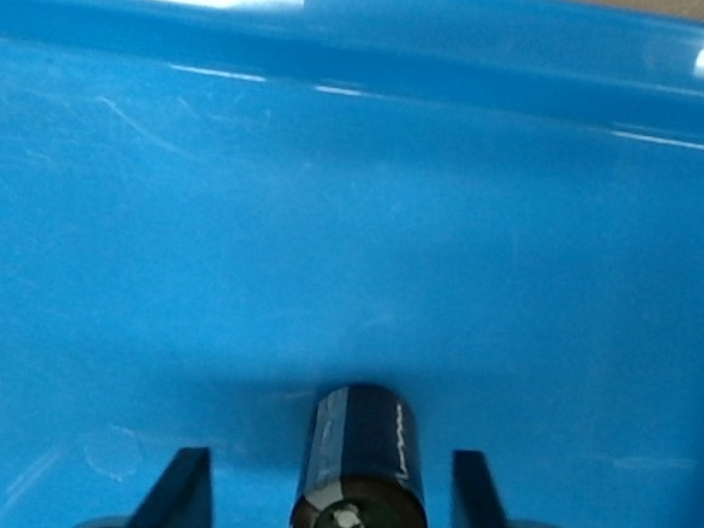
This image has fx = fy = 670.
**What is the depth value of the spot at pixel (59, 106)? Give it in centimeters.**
around 16.2 cm

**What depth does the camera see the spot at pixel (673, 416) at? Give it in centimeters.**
around 18.1 cm

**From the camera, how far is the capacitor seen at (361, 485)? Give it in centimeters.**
around 14.1 cm

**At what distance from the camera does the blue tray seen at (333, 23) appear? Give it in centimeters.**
around 12.8 cm

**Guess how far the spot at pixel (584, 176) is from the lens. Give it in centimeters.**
around 16.3 cm

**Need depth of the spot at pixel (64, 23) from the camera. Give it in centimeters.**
around 14.8 cm

